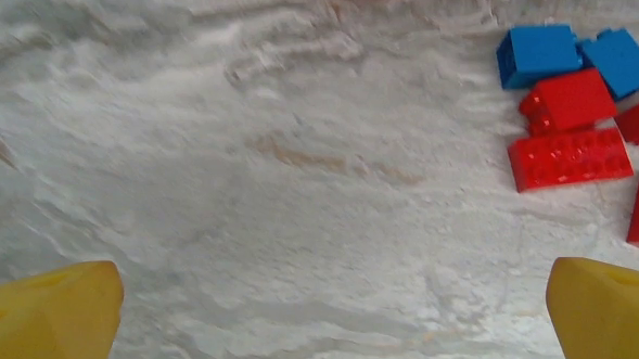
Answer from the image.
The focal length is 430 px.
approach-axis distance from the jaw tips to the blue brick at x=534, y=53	19.5 centimeters
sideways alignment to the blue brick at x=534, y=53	Right: 12.9 centimeters
